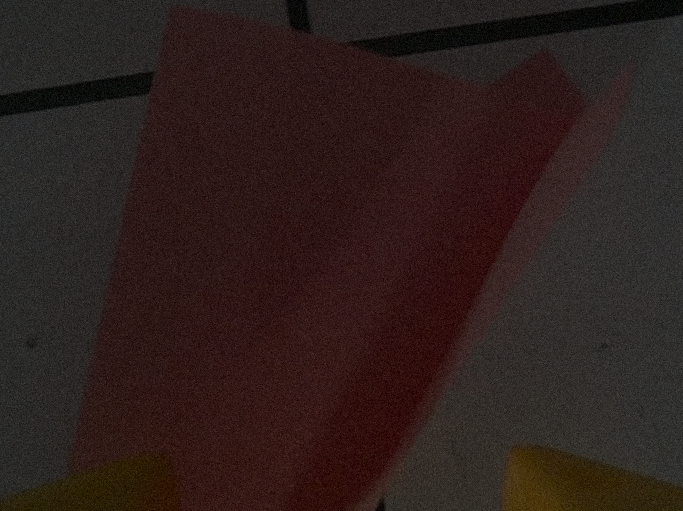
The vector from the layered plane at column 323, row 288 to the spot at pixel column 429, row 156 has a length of 29 mm.
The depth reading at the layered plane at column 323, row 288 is 114 mm.
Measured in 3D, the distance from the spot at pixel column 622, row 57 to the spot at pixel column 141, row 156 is 89 mm.
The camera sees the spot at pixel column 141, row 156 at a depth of 116 mm.
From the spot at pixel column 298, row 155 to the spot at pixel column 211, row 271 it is 25 mm.
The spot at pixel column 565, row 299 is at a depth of 118 mm.
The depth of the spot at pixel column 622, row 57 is 120 mm.
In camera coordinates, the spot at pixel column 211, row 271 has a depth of 114 mm.
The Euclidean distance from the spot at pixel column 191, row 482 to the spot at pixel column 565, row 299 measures 73 mm.
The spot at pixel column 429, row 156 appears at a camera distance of 115 mm.
